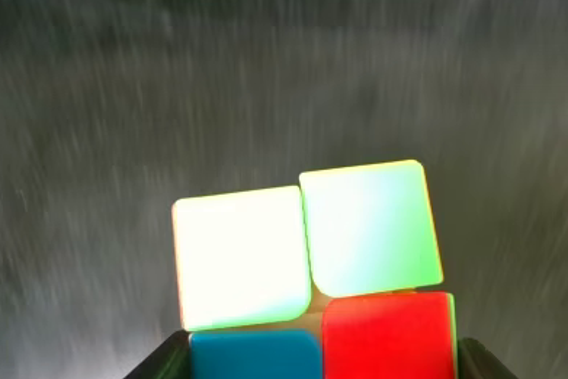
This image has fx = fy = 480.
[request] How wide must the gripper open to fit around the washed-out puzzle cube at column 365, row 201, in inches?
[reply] 0.9 inches
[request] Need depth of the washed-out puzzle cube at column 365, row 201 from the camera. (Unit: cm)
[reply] 9.2 centimeters
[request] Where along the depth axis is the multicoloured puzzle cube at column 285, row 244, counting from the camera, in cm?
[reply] 9.0 centimeters
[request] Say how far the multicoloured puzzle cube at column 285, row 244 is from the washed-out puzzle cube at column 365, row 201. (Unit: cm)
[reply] 1.7 centimeters
